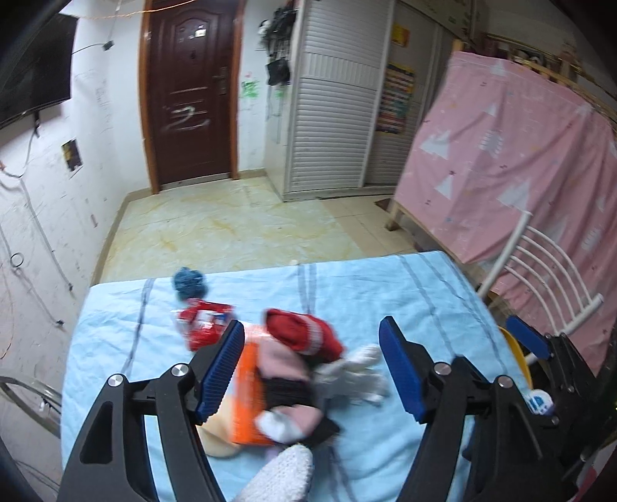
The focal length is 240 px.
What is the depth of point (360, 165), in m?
1.981
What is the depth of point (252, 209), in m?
1.828
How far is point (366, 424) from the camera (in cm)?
17.8
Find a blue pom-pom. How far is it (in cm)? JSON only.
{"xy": [188, 281], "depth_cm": 24.9}
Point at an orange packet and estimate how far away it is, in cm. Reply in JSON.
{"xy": [247, 398], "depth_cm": 16.0}
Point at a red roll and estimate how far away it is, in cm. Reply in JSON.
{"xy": [305, 334], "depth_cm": 17.0}
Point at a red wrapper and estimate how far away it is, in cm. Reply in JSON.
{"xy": [204, 323], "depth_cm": 20.6}
